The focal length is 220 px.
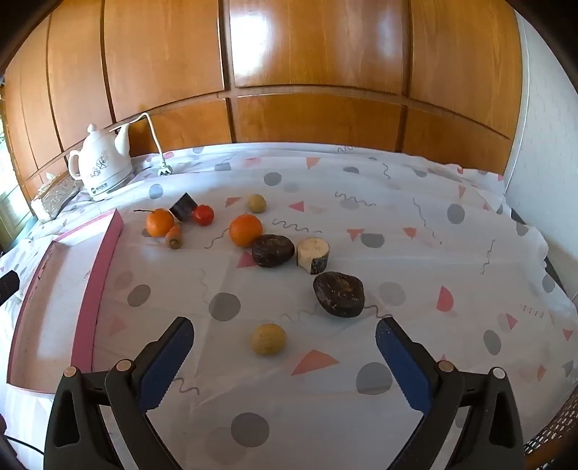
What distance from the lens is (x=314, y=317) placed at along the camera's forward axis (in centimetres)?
18.9

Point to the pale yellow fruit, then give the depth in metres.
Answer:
(268, 339), 0.156 metres

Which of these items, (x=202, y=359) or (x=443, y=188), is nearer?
(x=202, y=359)

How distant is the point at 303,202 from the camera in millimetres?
328

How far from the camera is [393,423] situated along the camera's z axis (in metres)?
0.113

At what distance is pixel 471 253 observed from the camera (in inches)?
9.16

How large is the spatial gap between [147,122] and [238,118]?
10.21 inches

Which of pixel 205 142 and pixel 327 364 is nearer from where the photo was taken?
pixel 327 364

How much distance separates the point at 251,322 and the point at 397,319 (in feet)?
0.436

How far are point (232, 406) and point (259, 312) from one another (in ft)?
0.286

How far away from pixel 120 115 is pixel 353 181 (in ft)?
2.118

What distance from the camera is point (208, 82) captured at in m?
0.373

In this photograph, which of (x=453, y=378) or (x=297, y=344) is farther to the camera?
(x=297, y=344)

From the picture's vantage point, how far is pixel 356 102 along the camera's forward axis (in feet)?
1.239

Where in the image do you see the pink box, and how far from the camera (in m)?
(104, 253), 0.228 m

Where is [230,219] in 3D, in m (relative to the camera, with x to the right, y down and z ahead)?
(-0.073, -0.044, 0.301)

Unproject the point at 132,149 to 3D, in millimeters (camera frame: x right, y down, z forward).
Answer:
(-441, -297, 490)

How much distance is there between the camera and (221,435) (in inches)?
4.45

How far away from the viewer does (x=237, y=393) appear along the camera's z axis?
5.46 inches
